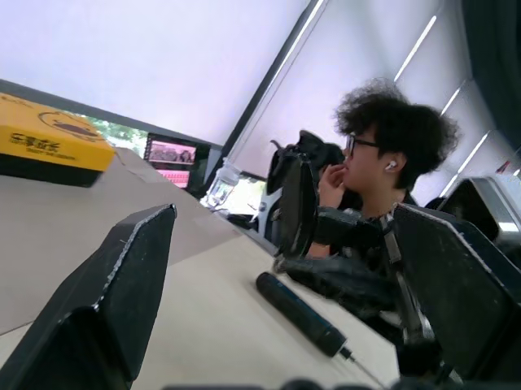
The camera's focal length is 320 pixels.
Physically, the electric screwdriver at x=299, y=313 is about 173 millimetres in length.
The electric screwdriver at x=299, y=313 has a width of 38 millimetres.
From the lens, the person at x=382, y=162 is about 795 millimetres away.
